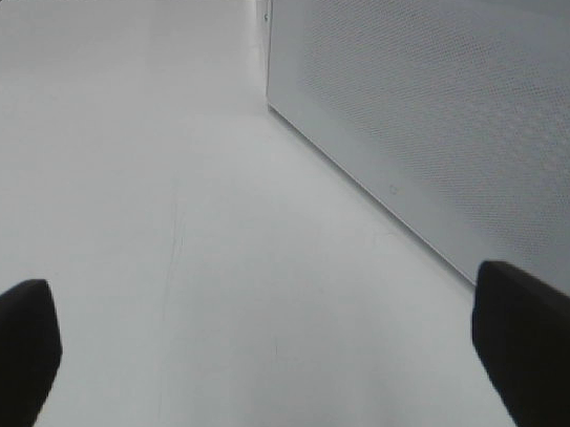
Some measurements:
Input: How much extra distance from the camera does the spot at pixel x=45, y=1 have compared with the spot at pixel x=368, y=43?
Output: Around 270 mm.
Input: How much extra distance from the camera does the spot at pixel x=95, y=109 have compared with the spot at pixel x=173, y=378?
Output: Around 163 mm.
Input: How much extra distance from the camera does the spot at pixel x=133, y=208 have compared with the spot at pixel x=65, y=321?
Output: Around 66 mm.
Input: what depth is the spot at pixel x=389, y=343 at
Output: Around 380 mm.
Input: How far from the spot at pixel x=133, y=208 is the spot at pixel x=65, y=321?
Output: Around 109 mm.
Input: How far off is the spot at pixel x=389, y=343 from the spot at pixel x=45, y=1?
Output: Around 585 mm.
